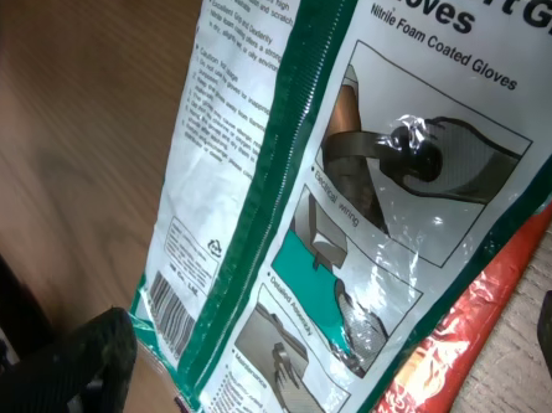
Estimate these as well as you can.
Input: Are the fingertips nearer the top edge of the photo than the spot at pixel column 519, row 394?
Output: Yes.
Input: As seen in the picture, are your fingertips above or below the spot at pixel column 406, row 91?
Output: Below.
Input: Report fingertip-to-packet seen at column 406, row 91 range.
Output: 61 mm.
